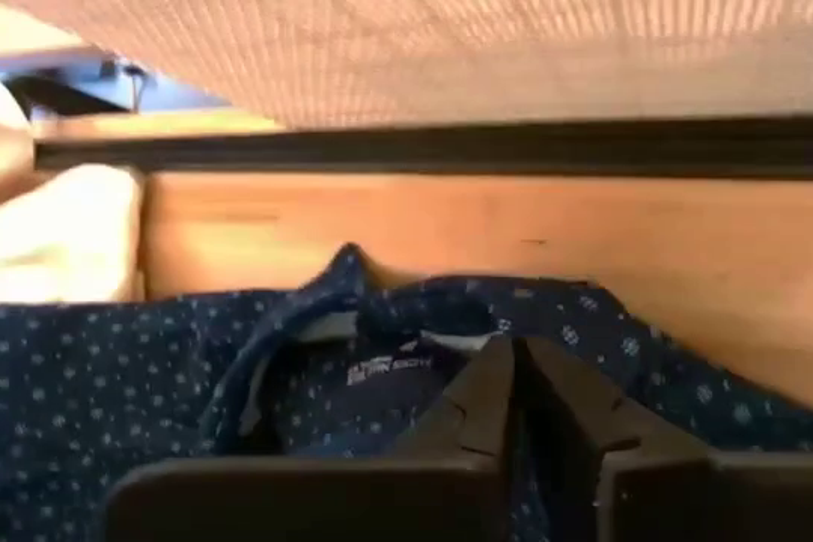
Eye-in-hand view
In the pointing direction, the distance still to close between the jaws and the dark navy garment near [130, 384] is 138mm.
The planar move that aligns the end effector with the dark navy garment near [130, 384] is 205mm left and 99mm down.
